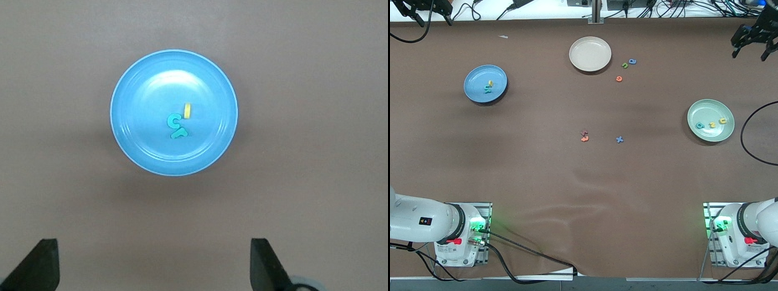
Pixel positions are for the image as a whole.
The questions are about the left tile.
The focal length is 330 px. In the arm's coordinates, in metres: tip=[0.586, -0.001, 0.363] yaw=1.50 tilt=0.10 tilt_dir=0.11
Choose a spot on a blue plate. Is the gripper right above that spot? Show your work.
Blue plate: pixel (148, 140)
Spot straight below the gripper: (165, 120)
Error right in the image ≈ -0.028 m
Error up in the image ≈ -0.033 m
Image right, in the arm's axes = (cos(yaw), sin(yaw)) = (cos(1.50), sin(1.50)) = (0.071, 0.997)
Image up, in the arm's axes = (-sin(yaw), cos(yaw)) = (-0.997, 0.071)
Move = error right × image right + error up × image up = -0.028 × (0.071, 0.997) + (-0.033) × (-0.997, 0.071) = (0.031, -0.030) m
New position = tip + move = (0.586, -0.001) + (0.031, -0.030) = (0.617, -0.031) m
Length of the move = √(0.031² + (-0.030)²) = 0.043 m
Lined up (within 0.02 m)? 0.043 ≥ 0.02, so no
